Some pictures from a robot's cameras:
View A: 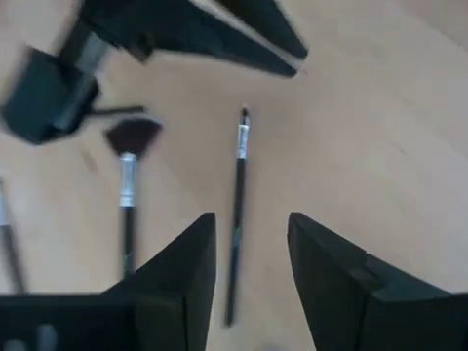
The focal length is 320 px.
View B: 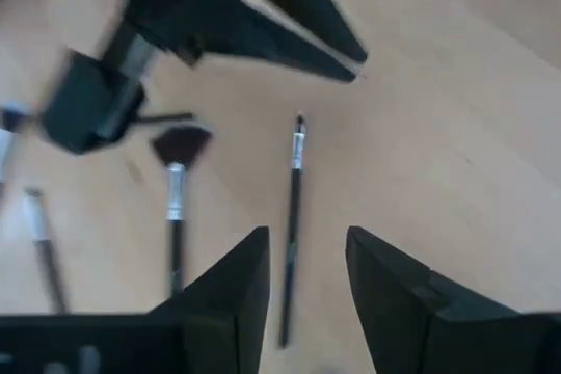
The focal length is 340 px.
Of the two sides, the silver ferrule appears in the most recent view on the left.
